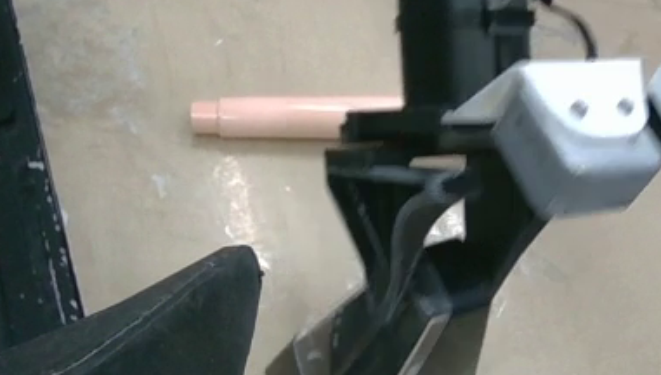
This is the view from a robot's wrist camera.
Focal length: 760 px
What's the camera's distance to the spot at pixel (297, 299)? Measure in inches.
22.1 inches
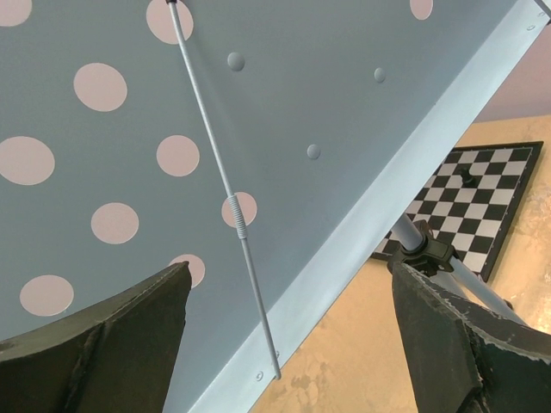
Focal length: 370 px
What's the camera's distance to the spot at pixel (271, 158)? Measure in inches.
8.0 inches
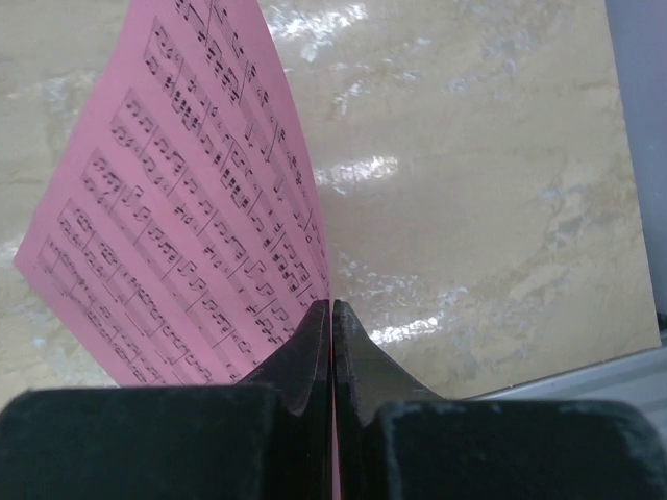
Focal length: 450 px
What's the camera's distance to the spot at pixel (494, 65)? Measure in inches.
12.3 inches
